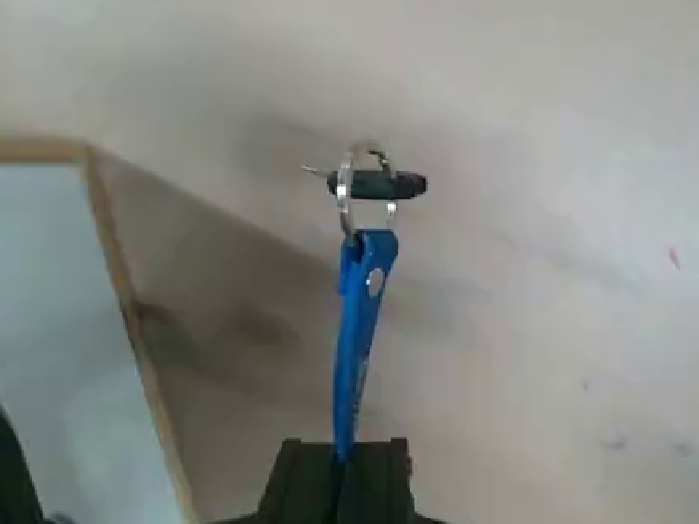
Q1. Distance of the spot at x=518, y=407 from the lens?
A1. 32.0 centimetres.

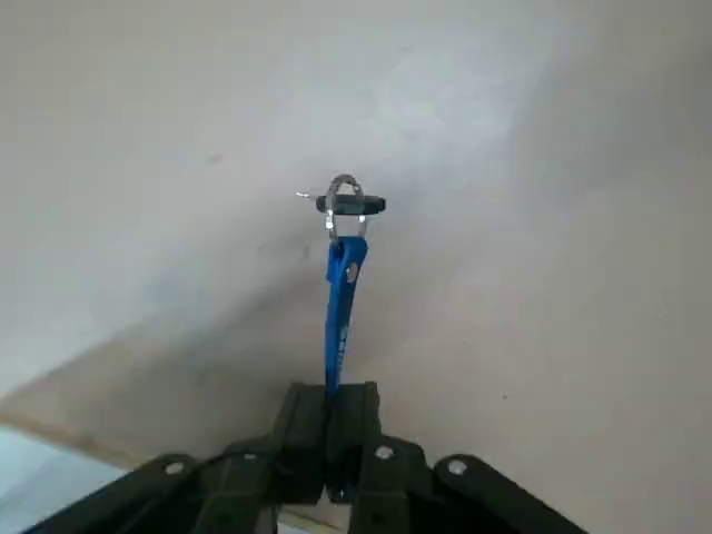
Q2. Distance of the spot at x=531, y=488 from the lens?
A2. 40.5 centimetres.

